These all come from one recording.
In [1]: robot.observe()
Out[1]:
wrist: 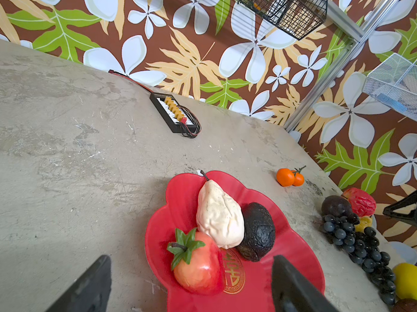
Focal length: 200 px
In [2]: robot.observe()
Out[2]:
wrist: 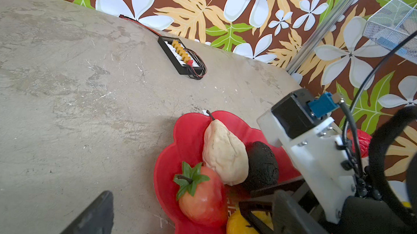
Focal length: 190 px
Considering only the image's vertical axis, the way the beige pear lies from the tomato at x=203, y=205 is up.
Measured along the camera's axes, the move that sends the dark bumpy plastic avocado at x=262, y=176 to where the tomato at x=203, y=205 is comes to 89 millimeters to the left, 3 millimeters down and 66 millimeters back.
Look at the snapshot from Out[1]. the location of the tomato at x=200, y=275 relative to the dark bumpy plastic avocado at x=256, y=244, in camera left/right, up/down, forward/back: 81 millimeters to the left, 0 millimeters down and 69 millimeters back
